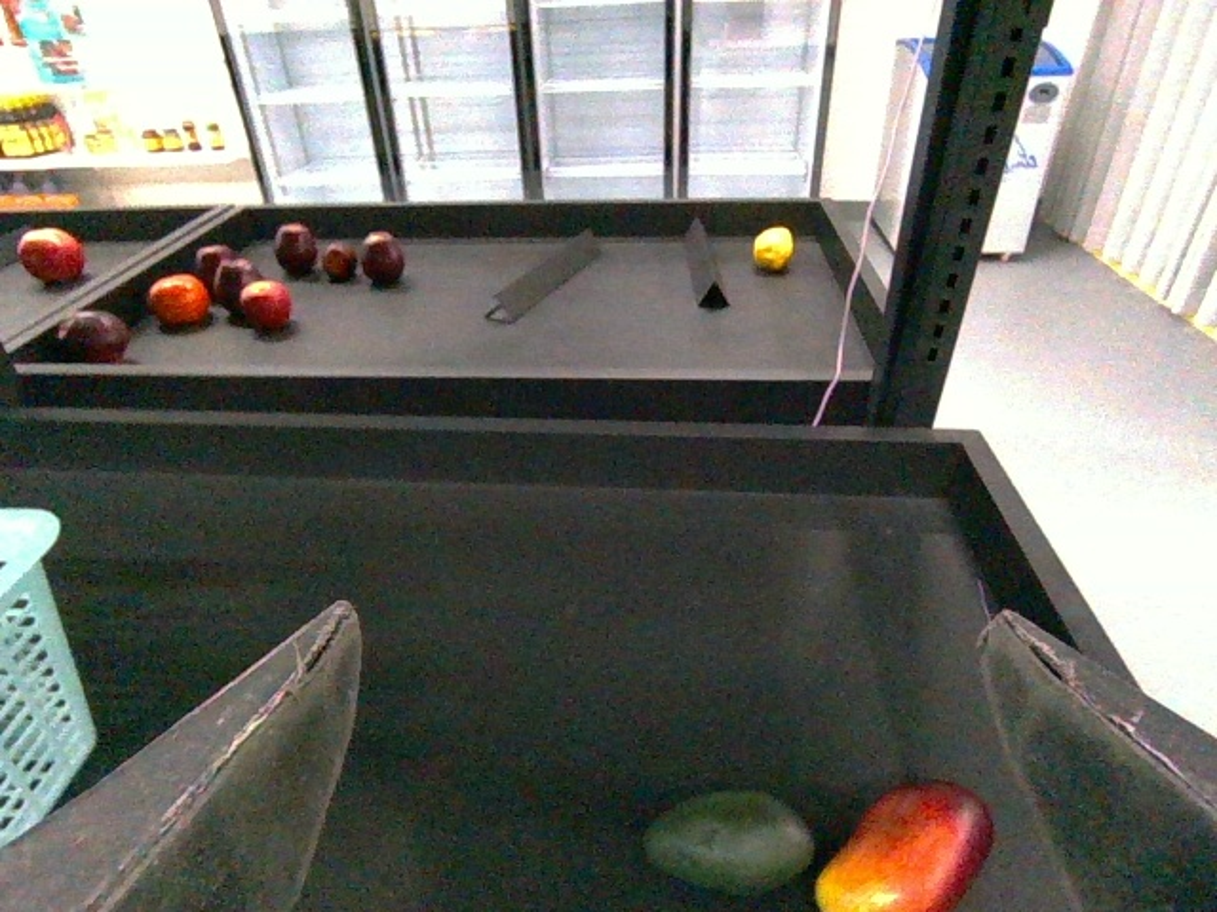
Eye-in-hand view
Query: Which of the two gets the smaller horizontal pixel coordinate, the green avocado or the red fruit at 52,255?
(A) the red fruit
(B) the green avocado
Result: A
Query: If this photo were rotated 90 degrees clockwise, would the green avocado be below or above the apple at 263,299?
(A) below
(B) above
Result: A
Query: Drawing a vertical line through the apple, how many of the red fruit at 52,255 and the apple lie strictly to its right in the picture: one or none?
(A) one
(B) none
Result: B
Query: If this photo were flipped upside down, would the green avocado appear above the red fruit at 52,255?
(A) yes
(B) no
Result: A
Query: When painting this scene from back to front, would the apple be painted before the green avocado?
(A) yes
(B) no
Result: A
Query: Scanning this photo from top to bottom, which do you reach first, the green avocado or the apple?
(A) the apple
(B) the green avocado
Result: A
